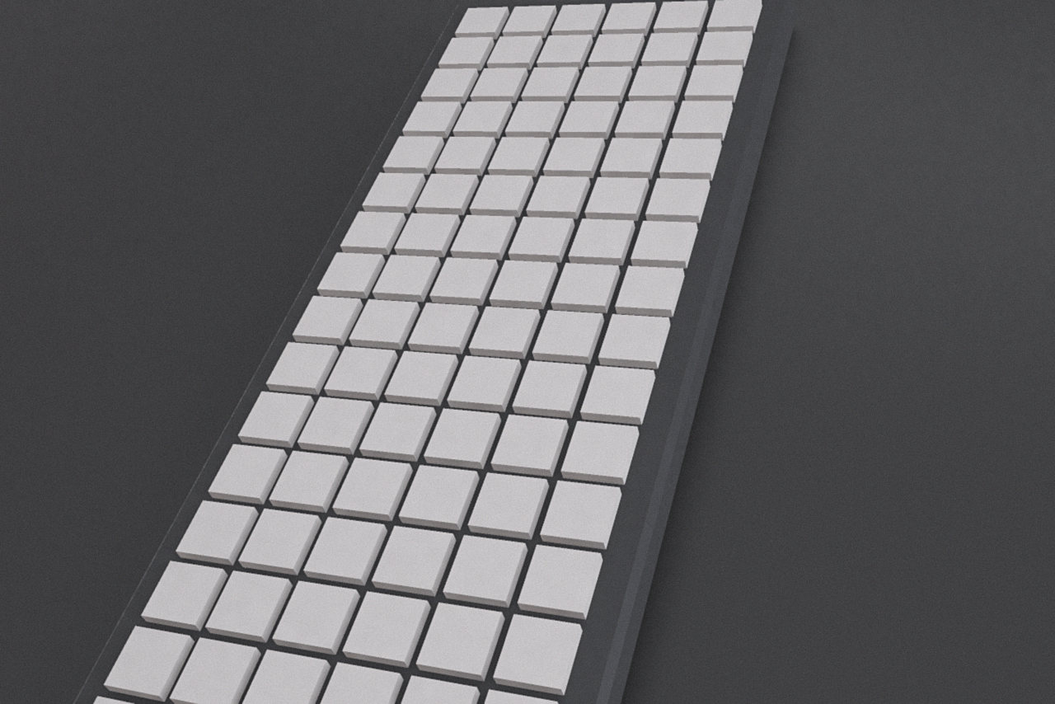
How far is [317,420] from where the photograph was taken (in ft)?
1.104

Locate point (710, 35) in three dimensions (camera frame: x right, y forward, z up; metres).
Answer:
(0.063, 0.417, 0.108)

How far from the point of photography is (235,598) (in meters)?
0.302

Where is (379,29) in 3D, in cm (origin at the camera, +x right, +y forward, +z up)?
(-6.1, 50.1, 13.2)

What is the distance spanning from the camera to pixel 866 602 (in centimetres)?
28.3

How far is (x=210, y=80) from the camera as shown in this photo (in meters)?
0.503

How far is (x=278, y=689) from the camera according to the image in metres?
0.282

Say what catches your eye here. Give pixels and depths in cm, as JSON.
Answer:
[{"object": "keyboard", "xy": [477, 379], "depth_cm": 33.3}]

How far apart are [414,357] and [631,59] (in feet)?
0.466

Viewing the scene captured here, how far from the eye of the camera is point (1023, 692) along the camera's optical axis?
261mm

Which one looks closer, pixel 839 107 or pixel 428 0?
pixel 839 107

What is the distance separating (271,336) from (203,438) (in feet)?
0.137

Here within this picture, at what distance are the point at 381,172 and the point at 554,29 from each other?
0.087m

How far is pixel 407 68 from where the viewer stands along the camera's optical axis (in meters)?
0.476

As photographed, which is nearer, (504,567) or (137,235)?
(504,567)

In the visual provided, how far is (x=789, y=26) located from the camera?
426mm

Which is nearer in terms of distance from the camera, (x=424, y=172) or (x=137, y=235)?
(x=424, y=172)

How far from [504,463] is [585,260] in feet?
0.248
